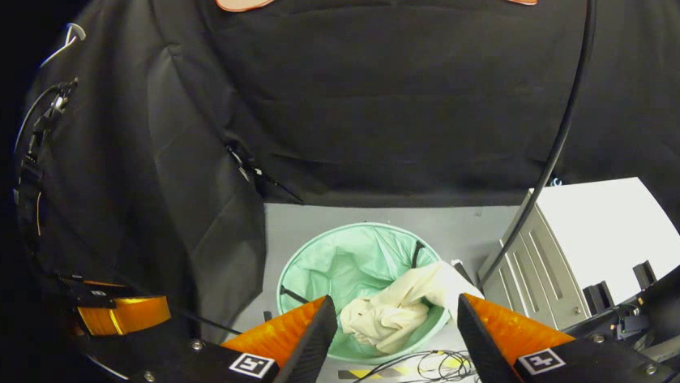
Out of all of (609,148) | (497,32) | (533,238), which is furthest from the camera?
(609,148)

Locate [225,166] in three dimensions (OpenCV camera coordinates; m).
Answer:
(-0.561, -0.128, 1.165)

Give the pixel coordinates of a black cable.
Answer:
(569,109)

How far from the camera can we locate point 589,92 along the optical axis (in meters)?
0.646

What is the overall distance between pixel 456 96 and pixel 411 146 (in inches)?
12.22

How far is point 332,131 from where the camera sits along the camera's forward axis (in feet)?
3.404

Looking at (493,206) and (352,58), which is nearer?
(352,58)

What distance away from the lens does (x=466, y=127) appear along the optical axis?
94.3cm

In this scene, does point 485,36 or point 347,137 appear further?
point 347,137

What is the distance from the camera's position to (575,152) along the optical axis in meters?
0.901

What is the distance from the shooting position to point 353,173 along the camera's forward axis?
120.5cm

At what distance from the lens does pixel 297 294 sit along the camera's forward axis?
25.19 inches

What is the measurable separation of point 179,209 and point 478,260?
135.6cm

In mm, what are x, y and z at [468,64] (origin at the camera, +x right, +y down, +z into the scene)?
(434, -520, 736)

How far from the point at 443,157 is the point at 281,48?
847 mm

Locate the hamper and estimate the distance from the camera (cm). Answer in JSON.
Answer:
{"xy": [343, 265], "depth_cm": 80.6}

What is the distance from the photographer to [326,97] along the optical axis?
3.021ft

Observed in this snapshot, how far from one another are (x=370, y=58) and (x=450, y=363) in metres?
1.289

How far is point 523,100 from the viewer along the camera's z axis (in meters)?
0.792
